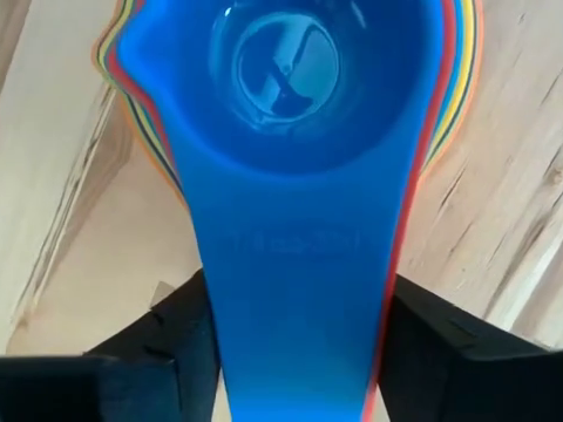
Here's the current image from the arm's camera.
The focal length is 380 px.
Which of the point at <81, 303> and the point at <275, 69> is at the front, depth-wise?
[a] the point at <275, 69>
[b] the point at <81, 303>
a
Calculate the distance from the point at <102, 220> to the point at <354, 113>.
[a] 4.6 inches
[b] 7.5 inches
a
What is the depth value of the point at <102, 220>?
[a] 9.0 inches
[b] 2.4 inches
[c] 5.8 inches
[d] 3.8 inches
c
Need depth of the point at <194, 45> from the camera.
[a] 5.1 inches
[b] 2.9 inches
b
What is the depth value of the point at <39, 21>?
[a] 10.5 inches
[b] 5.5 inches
b
